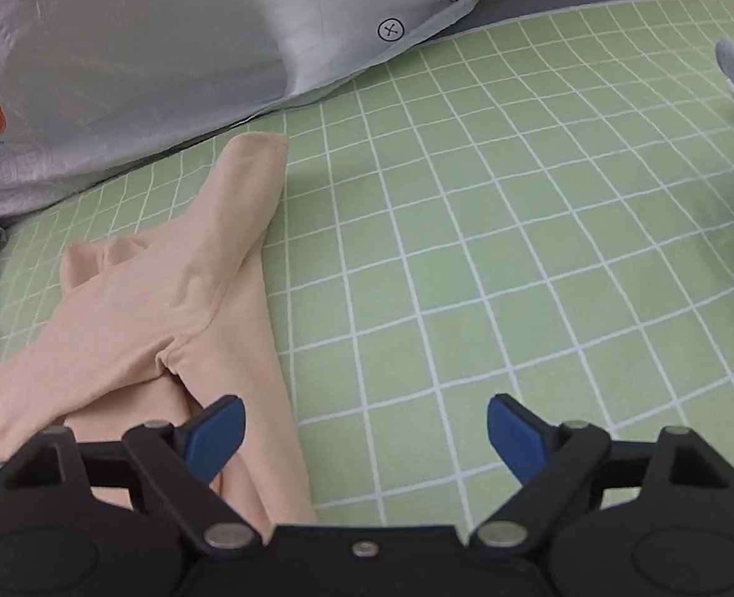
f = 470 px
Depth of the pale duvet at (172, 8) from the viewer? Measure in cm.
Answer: Maybe 32.4 cm.
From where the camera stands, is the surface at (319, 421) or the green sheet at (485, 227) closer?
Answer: Closer: the surface at (319, 421)
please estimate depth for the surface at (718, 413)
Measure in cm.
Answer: Around 17.8 cm.
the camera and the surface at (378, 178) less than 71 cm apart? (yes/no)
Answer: Yes
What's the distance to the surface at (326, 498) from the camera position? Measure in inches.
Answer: Somewhere near 8.3 in.
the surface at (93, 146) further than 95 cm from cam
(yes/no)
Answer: No
